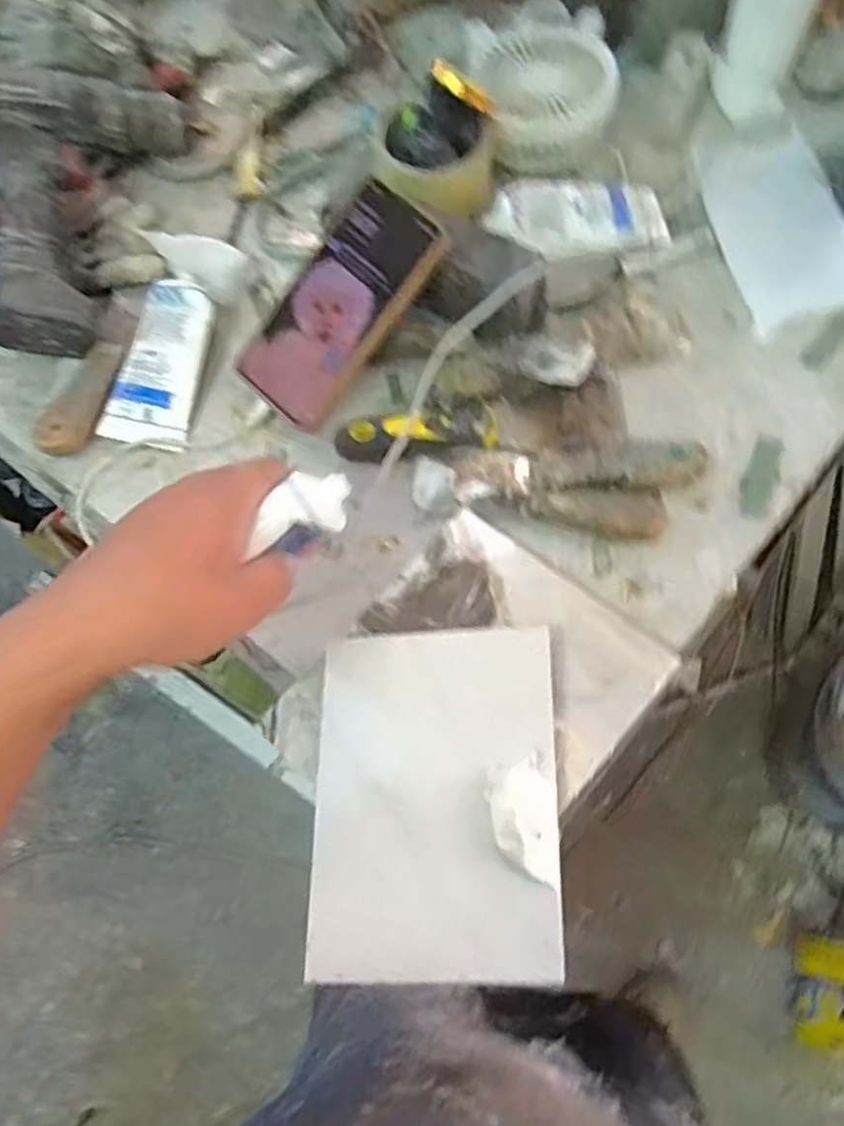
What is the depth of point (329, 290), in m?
0.492
